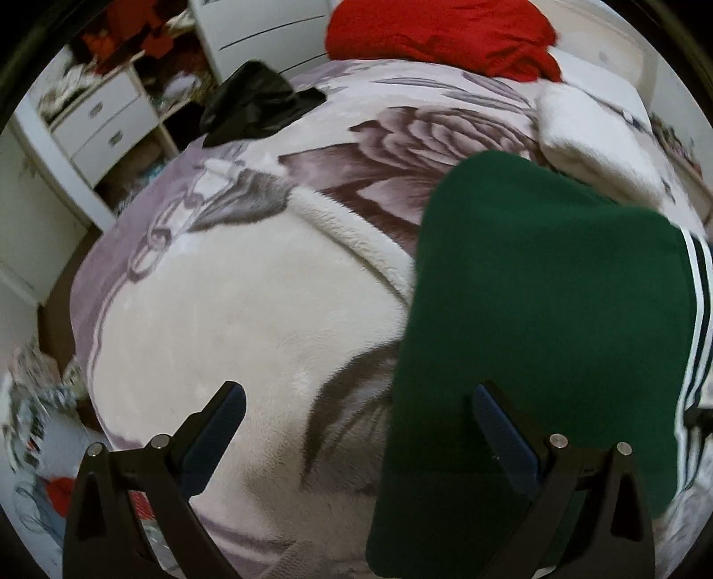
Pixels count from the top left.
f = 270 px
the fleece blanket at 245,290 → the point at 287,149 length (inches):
10.7
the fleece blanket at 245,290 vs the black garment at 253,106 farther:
black garment
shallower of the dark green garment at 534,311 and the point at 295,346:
dark green garment at 534,311
